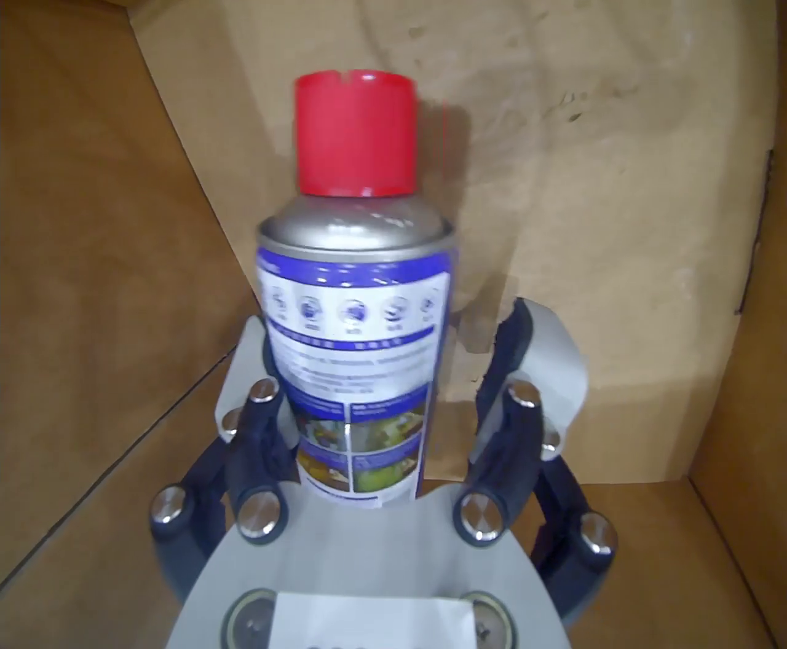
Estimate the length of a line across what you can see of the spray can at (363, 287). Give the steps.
Real size ~ 4.9 cm
Edge pixels: (261, 285), (449, 290)
Size in the image = sqrt((449 - 261)**2 + (290 - 285)**2) = 188 px
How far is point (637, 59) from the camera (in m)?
0.079
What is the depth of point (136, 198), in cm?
10.2
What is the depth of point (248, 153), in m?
0.118
